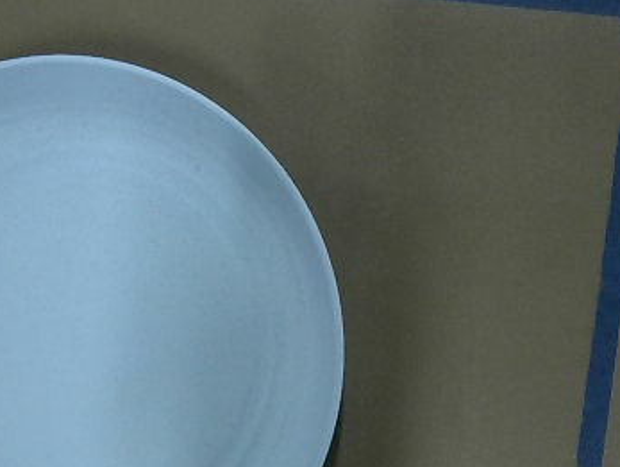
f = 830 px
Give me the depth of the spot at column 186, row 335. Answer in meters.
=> 0.337 meters
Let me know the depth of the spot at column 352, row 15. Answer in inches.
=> 13.2 inches
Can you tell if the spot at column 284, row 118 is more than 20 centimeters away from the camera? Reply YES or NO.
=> YES
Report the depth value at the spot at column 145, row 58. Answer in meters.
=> 0.349 meters
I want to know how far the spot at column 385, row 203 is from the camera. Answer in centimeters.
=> 33.4 centimeters
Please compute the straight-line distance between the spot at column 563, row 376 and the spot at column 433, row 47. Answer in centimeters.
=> 14.1 centimeters
